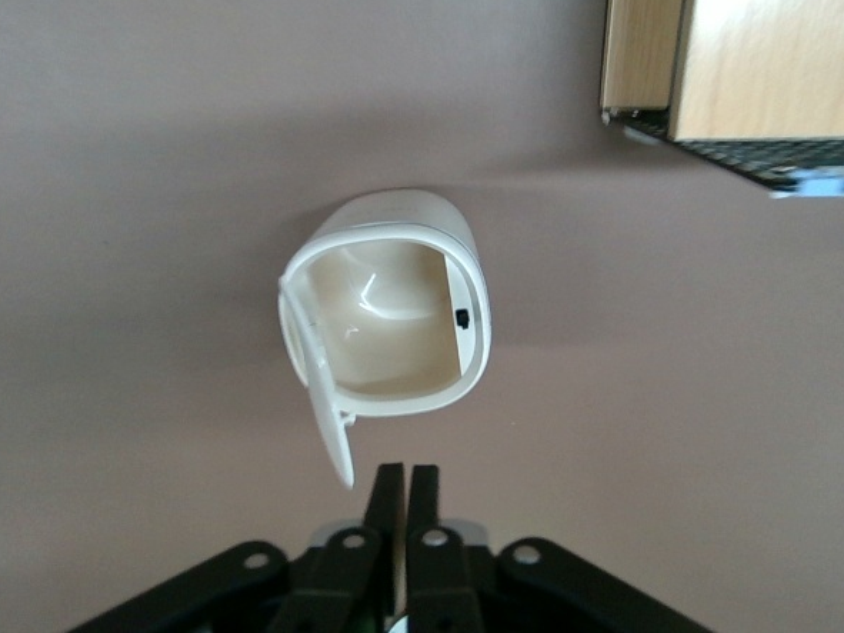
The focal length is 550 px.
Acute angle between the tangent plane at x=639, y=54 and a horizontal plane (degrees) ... 89
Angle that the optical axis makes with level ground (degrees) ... 65
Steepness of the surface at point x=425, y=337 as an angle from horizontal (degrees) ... 86
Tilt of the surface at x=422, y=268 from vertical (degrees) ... 81
